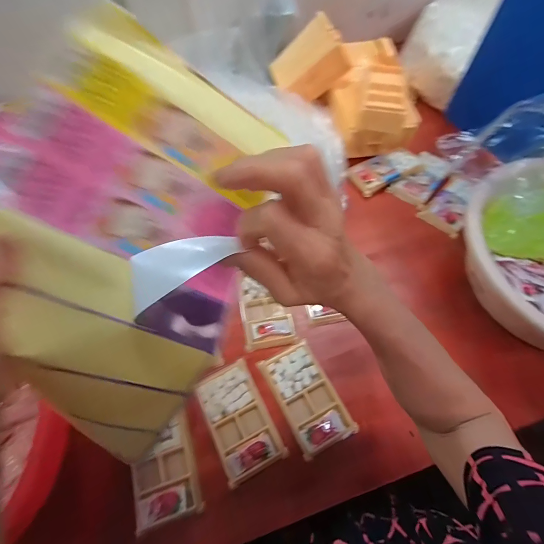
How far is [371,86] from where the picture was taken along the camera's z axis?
59.6 cm

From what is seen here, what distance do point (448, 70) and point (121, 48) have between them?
0.700 metres

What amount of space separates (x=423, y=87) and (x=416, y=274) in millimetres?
536

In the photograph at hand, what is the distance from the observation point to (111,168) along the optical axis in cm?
22.3

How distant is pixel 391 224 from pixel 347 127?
20.1 centimetres

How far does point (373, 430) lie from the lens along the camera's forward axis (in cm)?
41.9

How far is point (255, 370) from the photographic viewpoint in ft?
1.512

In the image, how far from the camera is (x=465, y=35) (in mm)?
704

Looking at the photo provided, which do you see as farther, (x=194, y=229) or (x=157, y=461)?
(x=157, y=461)

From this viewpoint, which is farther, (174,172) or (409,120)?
(409,120)

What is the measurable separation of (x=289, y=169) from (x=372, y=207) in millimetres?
494

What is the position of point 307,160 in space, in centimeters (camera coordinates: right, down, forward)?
(1.8, -5.7, 16.7)

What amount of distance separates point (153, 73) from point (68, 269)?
0.153 metres

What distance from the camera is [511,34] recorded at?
534 mm

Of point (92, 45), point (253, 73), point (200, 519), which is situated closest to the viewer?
point (92, 45)

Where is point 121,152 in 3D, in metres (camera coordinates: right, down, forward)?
(-0.105, -0.084, 0.227)

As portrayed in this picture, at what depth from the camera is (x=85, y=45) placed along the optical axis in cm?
21.2

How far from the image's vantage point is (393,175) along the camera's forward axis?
62.0 centimetres

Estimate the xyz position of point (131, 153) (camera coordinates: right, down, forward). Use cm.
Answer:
(-10.0, -8.5, 23.1)

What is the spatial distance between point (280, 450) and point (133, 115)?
397 millimetres

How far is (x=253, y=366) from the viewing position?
1.520 feet

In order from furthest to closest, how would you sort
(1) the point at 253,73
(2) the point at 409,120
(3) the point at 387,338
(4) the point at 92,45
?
1. (1) the point at 253,73
2. (2) the point at 409,120
3. (3) the point at 387,338
4. (4) the point at 92,45

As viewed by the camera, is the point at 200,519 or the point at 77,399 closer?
the point at 77,399
